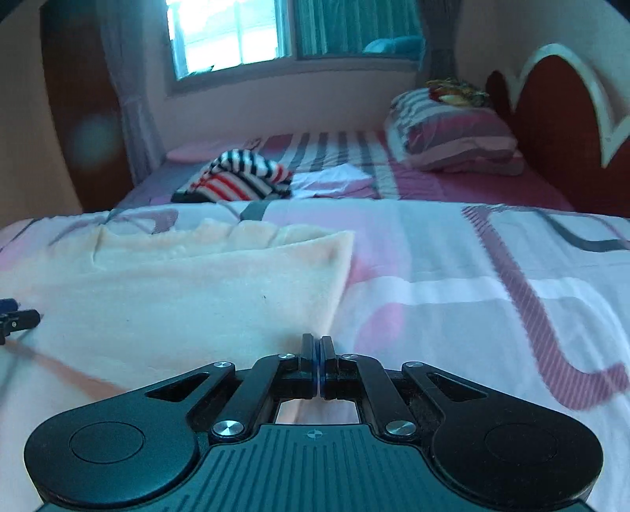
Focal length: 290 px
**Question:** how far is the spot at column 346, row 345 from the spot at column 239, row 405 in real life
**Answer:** ~4 in

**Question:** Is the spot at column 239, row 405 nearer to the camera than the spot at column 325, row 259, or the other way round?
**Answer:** Closer: the spot at column 239, row 405

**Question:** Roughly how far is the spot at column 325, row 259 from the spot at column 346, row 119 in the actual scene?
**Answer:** It comes to 62 in.

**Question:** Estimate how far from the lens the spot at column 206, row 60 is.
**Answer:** Estimated at 57 in.

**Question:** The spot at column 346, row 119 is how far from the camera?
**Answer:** 60 in, roughly.

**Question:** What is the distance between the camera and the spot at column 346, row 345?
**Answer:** Roughly 6 in from the viewpoint.

